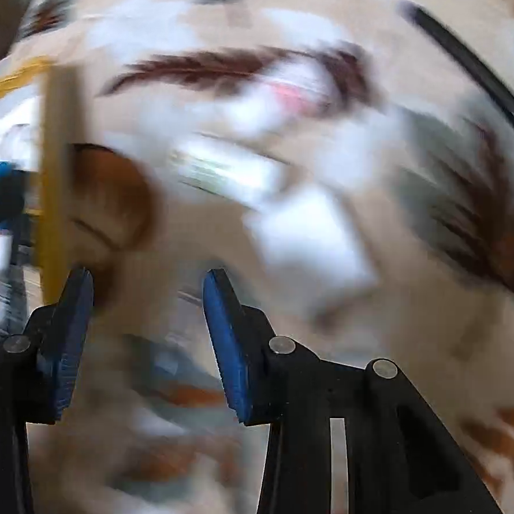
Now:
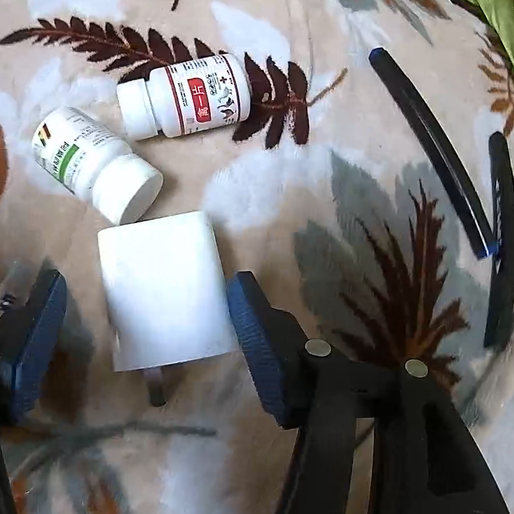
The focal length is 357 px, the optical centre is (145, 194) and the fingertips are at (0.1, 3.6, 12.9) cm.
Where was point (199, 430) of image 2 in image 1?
[362, 352]
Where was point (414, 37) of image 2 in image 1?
out of view
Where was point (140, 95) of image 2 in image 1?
[242, 106]
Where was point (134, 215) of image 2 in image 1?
[273, 200]
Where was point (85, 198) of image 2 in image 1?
[230, 199]
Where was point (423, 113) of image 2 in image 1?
[464, 49]
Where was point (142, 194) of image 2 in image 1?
[273, 183]
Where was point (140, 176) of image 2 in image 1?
[265, 169]
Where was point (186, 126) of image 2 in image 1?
[286, 121]
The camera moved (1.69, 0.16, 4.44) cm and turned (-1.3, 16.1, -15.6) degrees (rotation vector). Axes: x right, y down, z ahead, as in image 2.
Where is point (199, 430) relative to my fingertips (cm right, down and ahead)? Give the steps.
Same point in image 1: (362, 352)
Lens distortion: too large to triangulate
Depth by eye ≈ 11.8 cm
Right of the camera ≈ 2.2 cm
Down from the camera ≈ 9.4 cm
Offset = (right, down, depth) - fingertips = (2.2, 9.4, 11.8) - (0.1, 3.6, 12.9) = (2.1, 5.8, -1.1) cm
Between the fingers? no
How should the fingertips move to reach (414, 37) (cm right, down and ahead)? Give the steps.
Same point in image 1: out of view, so can't triangulate
Depth by eye ≈ 18.2 cm
Right of the camera ≈ 19.3 cm
Down from the camera ≈ -11.2 cm
Offset = (right, down, depth) - fingertips = (19.3, -11.2, 18.2) - (0.1, 3.6, 12.9) = (19.2, -14.8, 5.3) cm
Between the fingers? no
